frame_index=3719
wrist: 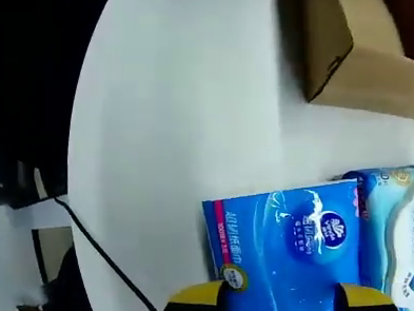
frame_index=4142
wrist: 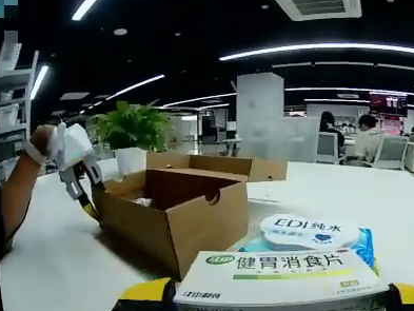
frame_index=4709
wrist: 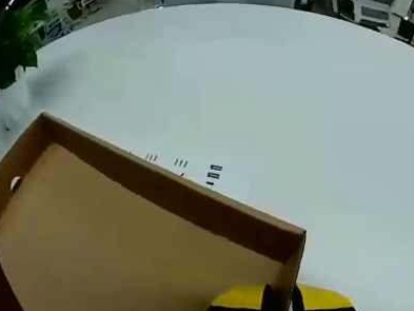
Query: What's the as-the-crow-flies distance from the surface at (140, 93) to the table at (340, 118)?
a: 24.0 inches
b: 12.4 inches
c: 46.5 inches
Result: b
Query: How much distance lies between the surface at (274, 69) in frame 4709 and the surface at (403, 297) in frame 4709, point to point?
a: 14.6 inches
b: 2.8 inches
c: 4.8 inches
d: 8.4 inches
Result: a
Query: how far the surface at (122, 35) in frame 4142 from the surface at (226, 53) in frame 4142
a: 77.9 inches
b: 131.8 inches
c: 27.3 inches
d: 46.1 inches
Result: a
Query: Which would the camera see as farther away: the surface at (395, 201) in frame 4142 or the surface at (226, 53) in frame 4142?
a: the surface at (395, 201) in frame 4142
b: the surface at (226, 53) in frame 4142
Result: b
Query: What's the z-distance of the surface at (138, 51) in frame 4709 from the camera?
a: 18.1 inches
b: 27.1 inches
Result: a
